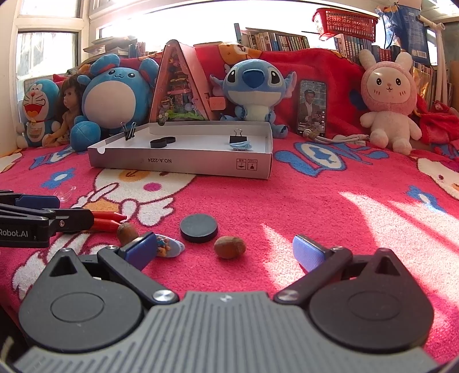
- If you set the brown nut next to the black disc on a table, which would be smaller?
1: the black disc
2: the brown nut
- 2
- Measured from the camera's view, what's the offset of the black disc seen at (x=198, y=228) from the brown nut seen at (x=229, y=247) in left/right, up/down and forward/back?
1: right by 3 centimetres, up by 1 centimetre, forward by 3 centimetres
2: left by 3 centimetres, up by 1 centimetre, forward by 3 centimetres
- 2
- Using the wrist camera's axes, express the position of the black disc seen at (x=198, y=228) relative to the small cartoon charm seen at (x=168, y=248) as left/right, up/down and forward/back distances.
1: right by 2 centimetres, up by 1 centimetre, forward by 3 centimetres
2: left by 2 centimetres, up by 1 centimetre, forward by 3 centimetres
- 1
